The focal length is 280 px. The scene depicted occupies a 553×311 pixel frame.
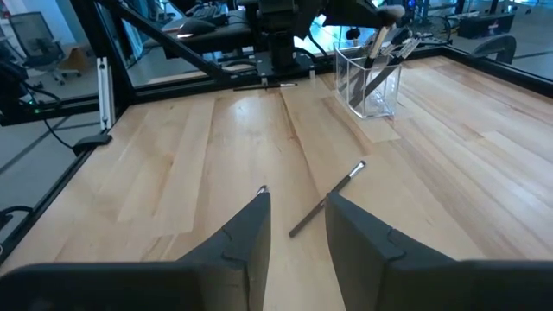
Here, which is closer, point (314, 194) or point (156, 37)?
point (314, 194)

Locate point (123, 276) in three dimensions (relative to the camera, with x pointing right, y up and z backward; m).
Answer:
(-0.019, -0.015, -0.034)

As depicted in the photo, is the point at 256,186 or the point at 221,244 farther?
the point at 256,186

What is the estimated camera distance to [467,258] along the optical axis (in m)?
0.23

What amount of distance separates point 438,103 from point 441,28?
3.87 meters

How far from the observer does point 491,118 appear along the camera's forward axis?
39.2cm

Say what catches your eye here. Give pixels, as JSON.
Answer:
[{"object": "clear plastic holder", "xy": [371, 82]}]

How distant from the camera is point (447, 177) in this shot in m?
0.31

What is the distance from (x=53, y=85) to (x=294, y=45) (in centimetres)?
409.2

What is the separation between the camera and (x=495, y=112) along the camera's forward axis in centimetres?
40.4

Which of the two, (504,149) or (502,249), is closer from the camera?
(502,249)

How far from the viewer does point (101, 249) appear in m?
0.28

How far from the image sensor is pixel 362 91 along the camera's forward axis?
0.43 m

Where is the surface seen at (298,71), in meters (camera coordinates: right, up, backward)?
(0.054, 0.188, -0.610)

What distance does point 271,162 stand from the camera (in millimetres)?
370

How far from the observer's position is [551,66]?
2490mm

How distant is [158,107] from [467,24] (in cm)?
414.2

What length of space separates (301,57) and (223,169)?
39.4 cm
